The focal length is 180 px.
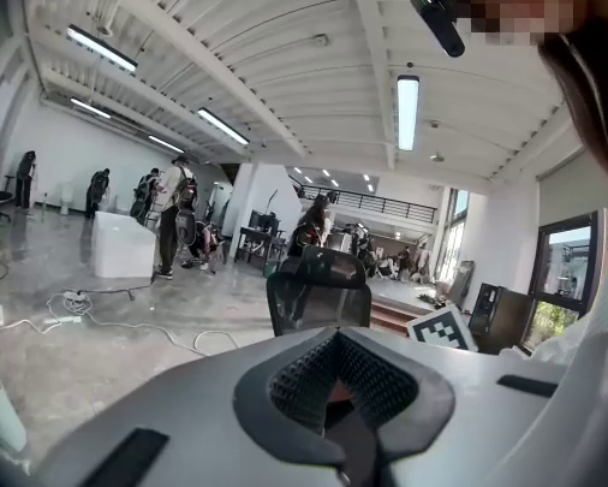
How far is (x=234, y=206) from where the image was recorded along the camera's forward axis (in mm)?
5033

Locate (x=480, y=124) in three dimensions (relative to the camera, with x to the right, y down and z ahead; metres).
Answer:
(2.098, -1.497, 1.338)

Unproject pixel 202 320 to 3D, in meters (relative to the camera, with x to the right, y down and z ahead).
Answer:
(-1.068, 0.787, 1.738)

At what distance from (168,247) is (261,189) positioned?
3.093m

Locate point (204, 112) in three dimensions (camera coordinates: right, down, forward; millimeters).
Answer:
(-1742, -2157, 2538)

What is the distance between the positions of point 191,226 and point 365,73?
2.957 metres

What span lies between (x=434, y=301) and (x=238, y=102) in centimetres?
565.2

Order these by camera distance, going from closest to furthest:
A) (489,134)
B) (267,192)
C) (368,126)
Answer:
1. (489,134)
2. (368,126)
3. (267,192)

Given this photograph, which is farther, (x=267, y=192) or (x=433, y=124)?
(x=267, y=192)

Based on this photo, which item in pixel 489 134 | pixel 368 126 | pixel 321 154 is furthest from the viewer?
pixel 321 154

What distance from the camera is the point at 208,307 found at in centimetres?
203.3

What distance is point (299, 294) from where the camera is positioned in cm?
72.8

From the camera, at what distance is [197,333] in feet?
4.951

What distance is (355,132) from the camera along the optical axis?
269.7cm

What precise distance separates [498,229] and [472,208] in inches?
58.41

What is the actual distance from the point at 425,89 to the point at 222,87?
2885 mm

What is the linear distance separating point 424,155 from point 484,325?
9.102 feet

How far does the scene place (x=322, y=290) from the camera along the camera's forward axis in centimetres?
78.5

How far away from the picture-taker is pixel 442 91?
1236 mm

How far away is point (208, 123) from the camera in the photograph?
357.4cm

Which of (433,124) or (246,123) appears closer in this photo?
(433,124)

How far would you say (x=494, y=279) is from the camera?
5.876 feet

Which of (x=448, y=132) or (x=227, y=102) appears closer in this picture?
(x=448, y=132)
